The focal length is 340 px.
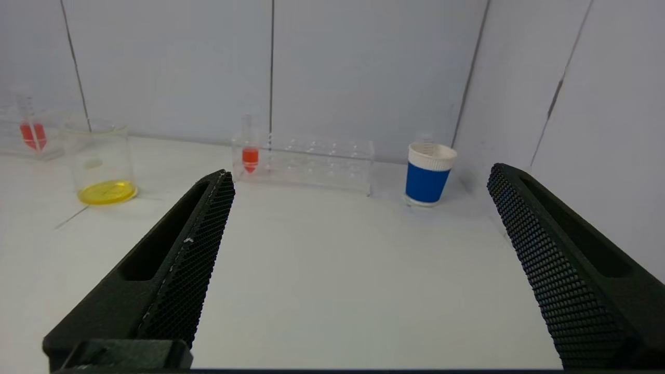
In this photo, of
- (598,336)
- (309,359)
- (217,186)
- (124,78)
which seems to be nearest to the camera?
(598,336)

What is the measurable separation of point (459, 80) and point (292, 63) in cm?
33.6

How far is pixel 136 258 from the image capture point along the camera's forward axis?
84 mm

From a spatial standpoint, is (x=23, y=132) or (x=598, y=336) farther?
(x=23, y=132)

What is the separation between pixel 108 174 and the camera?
0.46 metres

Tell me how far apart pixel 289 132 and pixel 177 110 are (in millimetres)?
240

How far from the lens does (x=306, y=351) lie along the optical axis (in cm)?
29.2

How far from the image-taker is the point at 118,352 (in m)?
0.06

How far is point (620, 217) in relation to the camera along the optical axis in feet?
1.01

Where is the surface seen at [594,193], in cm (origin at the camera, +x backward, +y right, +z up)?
(-34.0, 26.3, -0.2)

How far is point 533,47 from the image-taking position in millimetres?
469

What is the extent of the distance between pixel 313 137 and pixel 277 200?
0.25 meters

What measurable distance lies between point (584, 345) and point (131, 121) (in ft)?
2.77

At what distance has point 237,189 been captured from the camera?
551 millimetres

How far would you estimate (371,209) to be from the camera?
1.764 ft

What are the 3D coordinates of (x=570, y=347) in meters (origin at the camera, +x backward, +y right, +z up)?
(-0.080, 0.056, -0.037)

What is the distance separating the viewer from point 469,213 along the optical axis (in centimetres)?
55.8

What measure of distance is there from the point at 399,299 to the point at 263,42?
0.54 meters

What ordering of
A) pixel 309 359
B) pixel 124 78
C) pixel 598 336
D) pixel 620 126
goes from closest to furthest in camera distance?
pixel 598 336 < pixel 309 359 < pixel 620 126 < pixel 124 78

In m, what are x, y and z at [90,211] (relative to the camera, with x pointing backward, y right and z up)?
(-0.453, -0.330, -0.027)

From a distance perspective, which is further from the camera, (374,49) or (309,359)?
(374,49)

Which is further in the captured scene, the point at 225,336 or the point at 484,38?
the point at 484,38

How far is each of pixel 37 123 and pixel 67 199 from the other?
0.657ft
